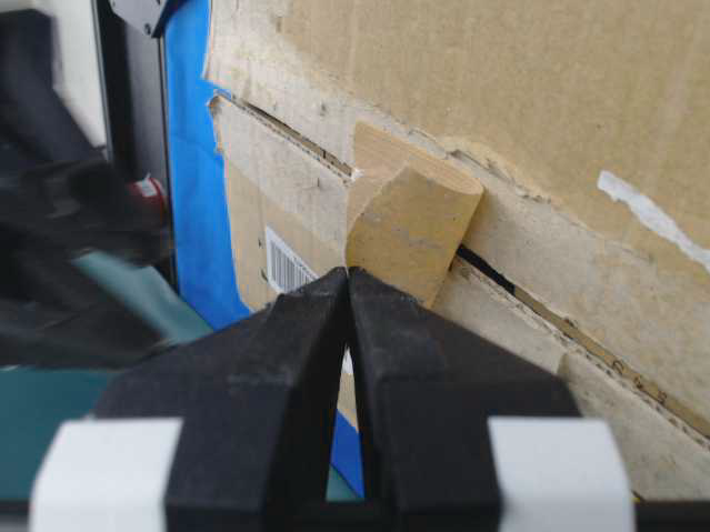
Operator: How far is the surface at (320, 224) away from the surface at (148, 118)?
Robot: 20.1 inches.
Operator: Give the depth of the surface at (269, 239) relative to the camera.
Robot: 10.8 inches.
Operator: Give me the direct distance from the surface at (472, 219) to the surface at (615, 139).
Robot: 1.8 inches.
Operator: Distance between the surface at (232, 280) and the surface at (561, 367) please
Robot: 18.6 inches.
